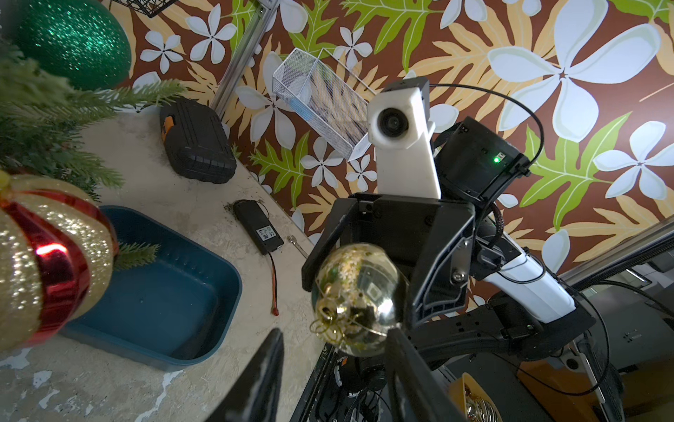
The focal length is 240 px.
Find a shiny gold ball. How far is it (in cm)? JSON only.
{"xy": [358, 303], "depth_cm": 11.1}
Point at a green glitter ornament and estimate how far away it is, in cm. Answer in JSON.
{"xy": [72, 39], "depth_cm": 14.1}
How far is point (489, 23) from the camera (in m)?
0.512
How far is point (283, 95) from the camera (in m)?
0.588
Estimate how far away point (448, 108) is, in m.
0.579
